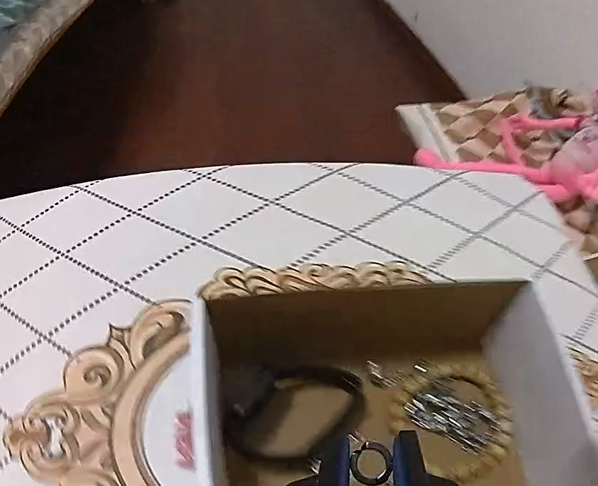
distance camera the point at x=66, y=465
Tell me briefly.
I'd estimate 0.20 m.

How far is the point at x=65, y=350 from me, looking through this camera? Tell me briefly.
0.24 m from the camera.

The point at x=442, y=23 is how far from the camera? Tell me briefly.
Roughly 1.34 m from the viewpoint.

I want to know how far the point at x=203, y=37 is from the point at x=321, y=55. Tell me briefly.
Roughly 0.47 m in a straight line.

By how much does the camera's distance to the point at x=321, y=55 exceed its distance to the point at x=345, y=369? Tell me briefly.
Around 1.25 m deeper.

Distance, the point at x=65, y=350 to the point at x=442, y=23? Tell me briefly.
About 1.52 m apart.

Tell me the distance from the viewpoint to the point at x=203, y=37. Tell me briefly.
It's about 1.55 m away.

